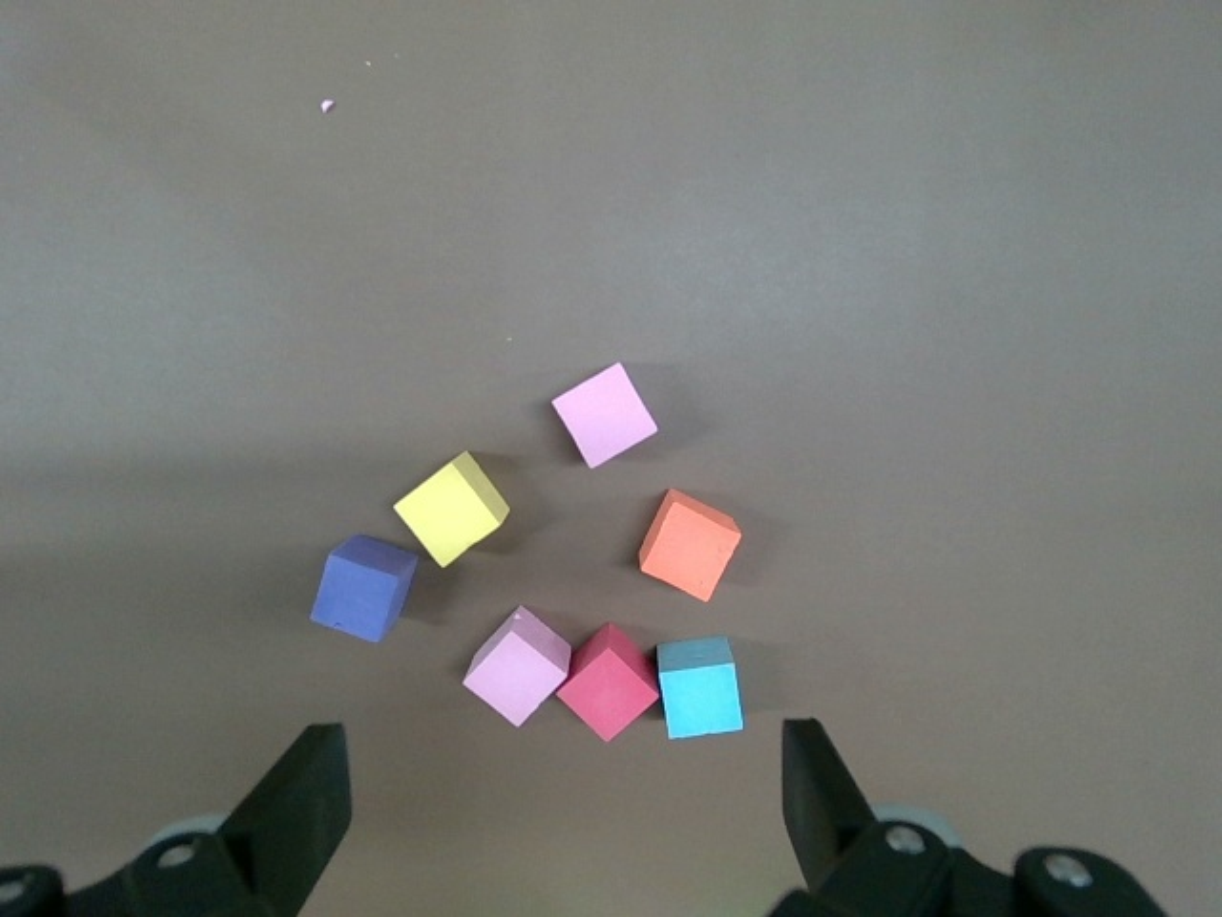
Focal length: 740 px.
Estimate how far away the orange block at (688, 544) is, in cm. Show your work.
Actual size ≈ 6.5 cm
Edge pixels: (652, 526), (727, 564)
Size in pixels = √((727 − 652)² + (564 − 526)²) = 84 px
Distance from the camera = focal length × actual size / size in pixels = 740 × 6.5 / 84 = 57.3 cm
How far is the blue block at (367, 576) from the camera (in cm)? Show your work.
Actual size ≈ 7.9 cm
Edge pixels: (348, 633), (379, 541)
Size in pixels = √((379 − 348)² + (633 − 541)²) = 97 px
Distance from the camera = focal length × actual size / size in pixels = 740 × 7.9 / 97 = 60.3 cm
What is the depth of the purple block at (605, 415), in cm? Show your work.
Actual size ≈ 5.9 cm
Edge pixels: (586, 382), (625, 450)
Size in pixels = √((625 − 586)² + (450 − 382)²) = 78 px
Distance from the camera = focal length × actual size / size in pixels = 740 × 5.9 / 78 = 56.0 cm
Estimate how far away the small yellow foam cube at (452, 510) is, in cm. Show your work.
Actual size ≈ 7.4 cm
Edge pixels: (416, 538), (491, 482)
Size in pixels = √((491 − 416)² + (538 − 482)²) = 94 px
Distance from the camera = focal length × actual size / size in pixels = 740 × 7.4 / 94 = 58.3 cm
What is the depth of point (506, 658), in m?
0.588
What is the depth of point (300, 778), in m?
0.126
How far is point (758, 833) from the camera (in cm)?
67.6
